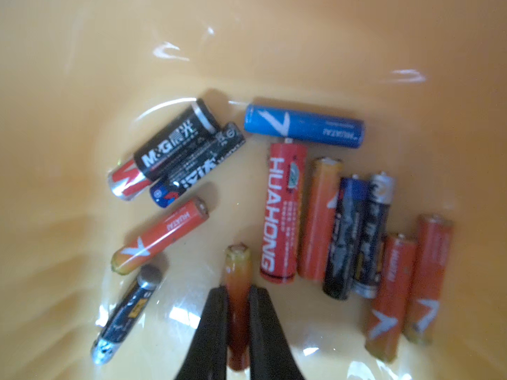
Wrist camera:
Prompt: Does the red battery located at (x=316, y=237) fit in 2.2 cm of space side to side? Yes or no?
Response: yes

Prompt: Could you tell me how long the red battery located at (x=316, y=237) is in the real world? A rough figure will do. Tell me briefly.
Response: 4 cm, roughly.

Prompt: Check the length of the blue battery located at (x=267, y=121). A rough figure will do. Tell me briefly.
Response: Roughly 4 cm.

